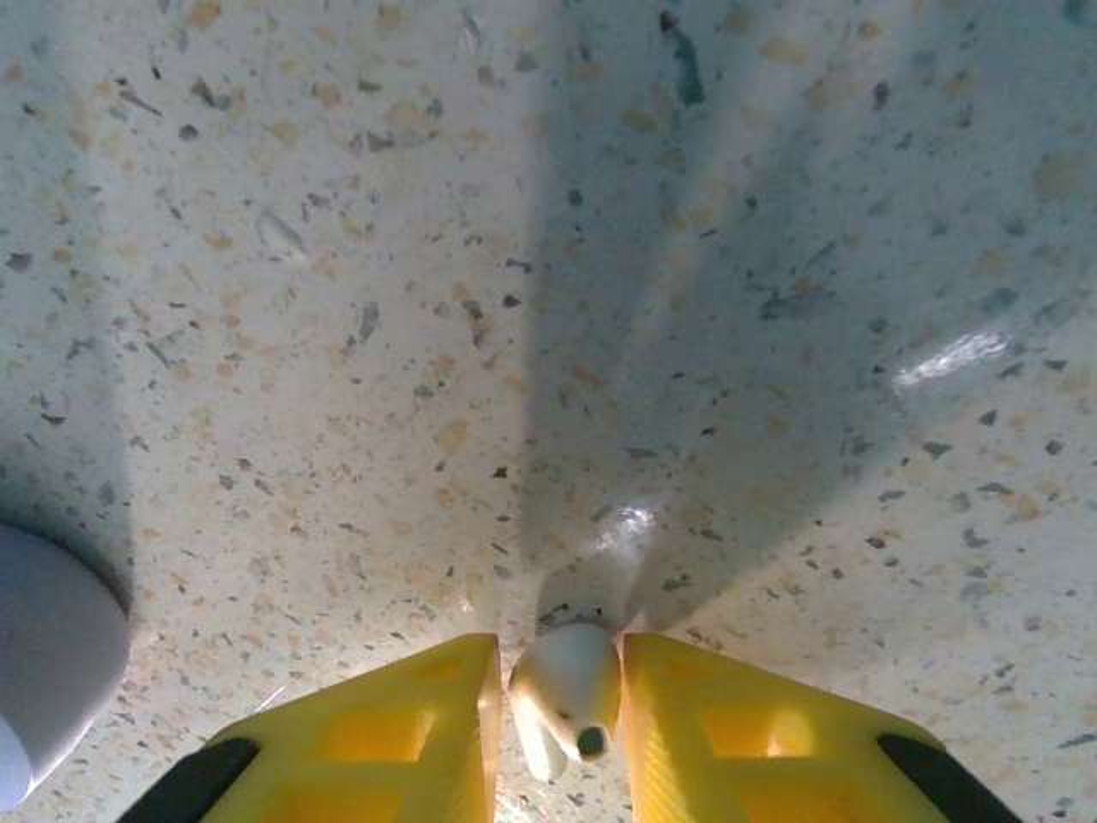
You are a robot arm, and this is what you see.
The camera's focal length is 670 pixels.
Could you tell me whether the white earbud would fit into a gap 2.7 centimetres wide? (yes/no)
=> yes
